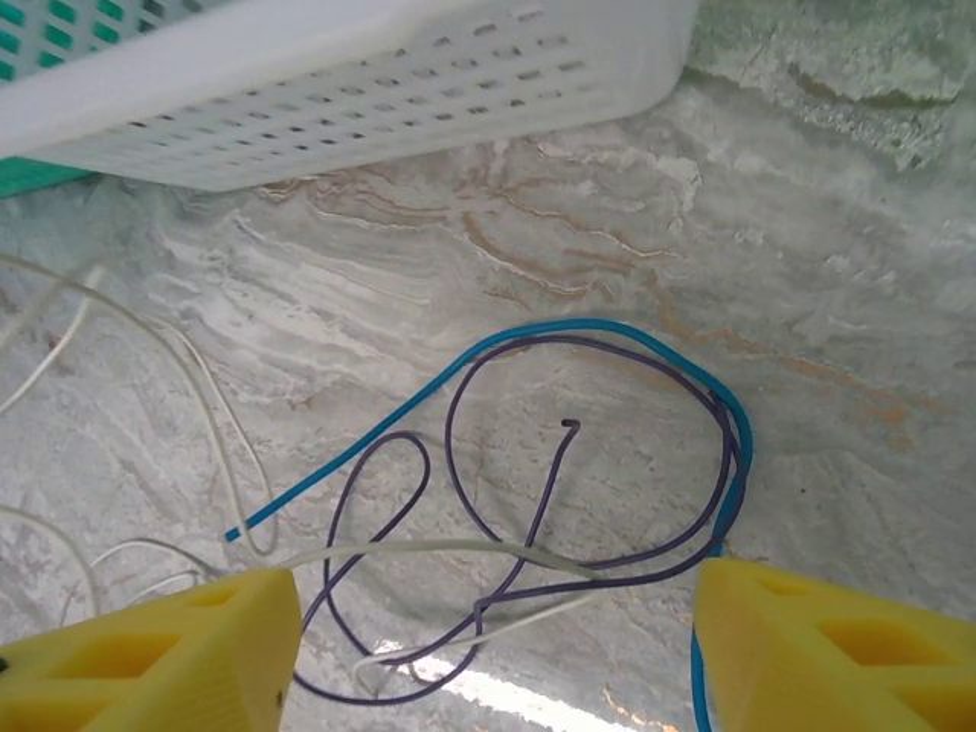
If the hand keeps moving straight where it points, how far until the fingertips are level with the white basket at (321,99) (millimeters)? Answer: Approximately 89 mm.
Looking at this frame, should the TCP go left to align with the white basket at (321,99)? Answer: Yep.
To center the gripper's aim on the white basket at (321,99), which vertical direction in the camera picture? Answer: Up, in the image.
